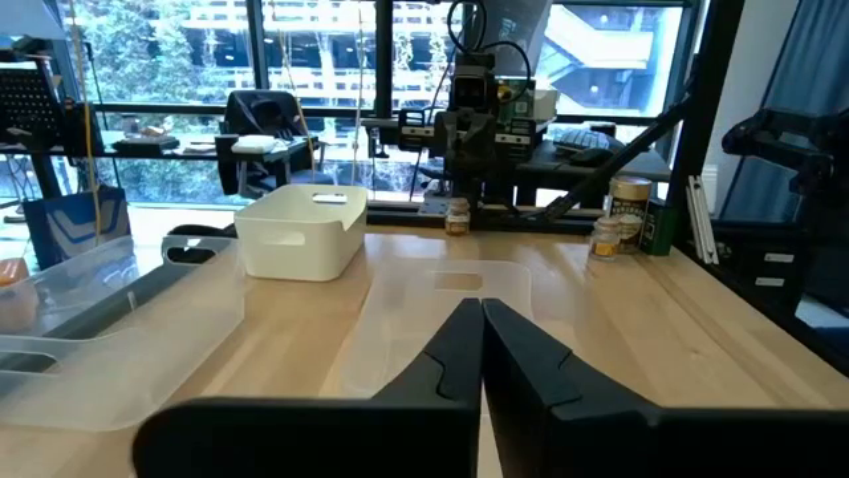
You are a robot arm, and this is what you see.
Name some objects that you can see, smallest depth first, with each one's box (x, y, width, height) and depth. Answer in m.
clear plastic bin: [0, 236, 244, 196]; 0.304 m
clear plastic bin: [340, 259, 192, 138]; 0.503 m
small spice jar: [589, 216, 32, 46]; 0.623 m
brown canister: [609, 177, 42, 77]; 0.638 m
green can: [641, 199, 37, 57]; 0.646 m
computer mouse: [568, 149, 46, 18]; 1.022 m
blue curtain: [722, 0, 127, 222]; 2.311 m
blue bag: [23, 186, 107, 84]; 2.373 m
black office chair: [219, 90, 115, 107]; 2.899 m

